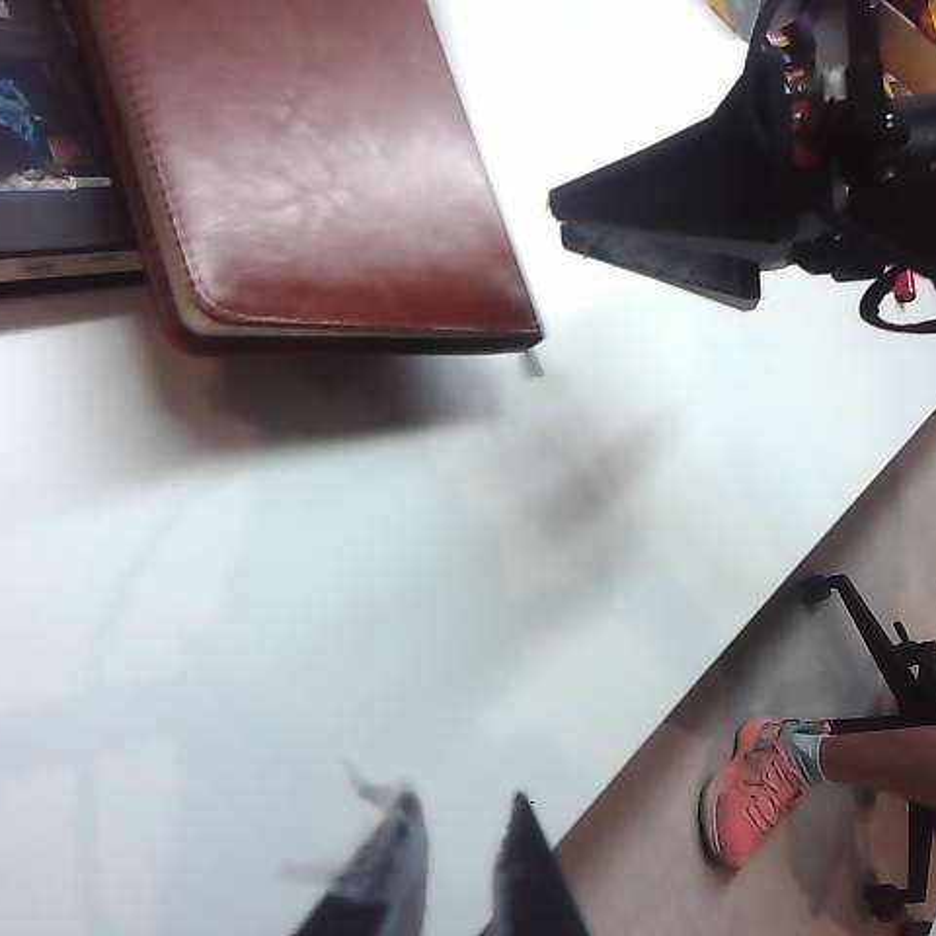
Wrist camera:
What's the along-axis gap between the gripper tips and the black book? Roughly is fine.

18 centimetres.

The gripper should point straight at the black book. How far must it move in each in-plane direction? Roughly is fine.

14 centimetres left and 3 centimetres up.

